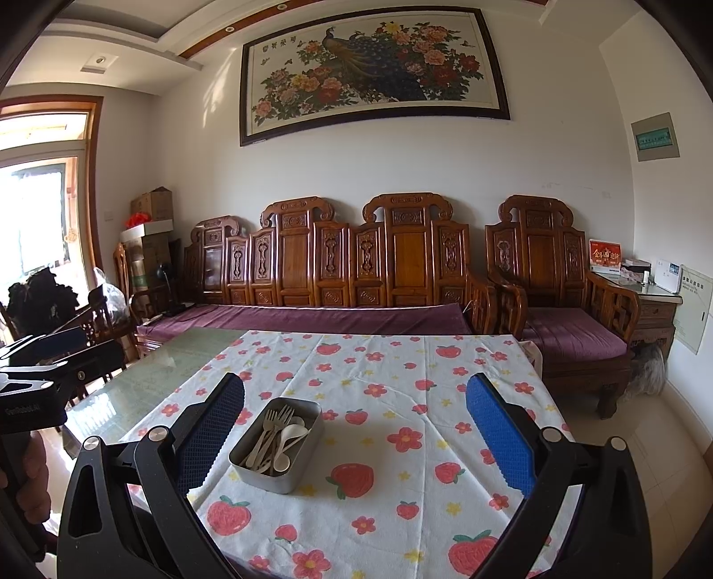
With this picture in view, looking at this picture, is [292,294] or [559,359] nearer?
[559,359]

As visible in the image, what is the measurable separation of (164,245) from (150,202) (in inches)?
15.90

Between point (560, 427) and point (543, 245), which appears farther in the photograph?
point (543, 245)

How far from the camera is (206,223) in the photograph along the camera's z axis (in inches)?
72.65

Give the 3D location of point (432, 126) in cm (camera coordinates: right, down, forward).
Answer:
(46.7, -104.1, 135.2)

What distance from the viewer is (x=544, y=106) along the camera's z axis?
109.8 cm

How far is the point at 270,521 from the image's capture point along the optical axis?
314 mm

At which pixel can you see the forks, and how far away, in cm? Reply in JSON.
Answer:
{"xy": [272, 421], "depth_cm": 51.9}

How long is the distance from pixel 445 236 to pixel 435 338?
789 millimetres

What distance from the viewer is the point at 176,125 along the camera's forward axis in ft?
5.56

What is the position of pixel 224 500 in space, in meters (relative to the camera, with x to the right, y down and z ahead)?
(-0.225, 0.346, 0.342)

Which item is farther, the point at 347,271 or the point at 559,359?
the point at 347,271

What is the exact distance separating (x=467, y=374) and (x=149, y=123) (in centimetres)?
327.5

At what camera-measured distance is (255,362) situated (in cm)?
82.3

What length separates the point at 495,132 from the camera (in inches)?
49.76

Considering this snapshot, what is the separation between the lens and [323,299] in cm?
167.3

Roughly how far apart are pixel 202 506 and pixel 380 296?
1.39m

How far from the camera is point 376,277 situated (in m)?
1.59
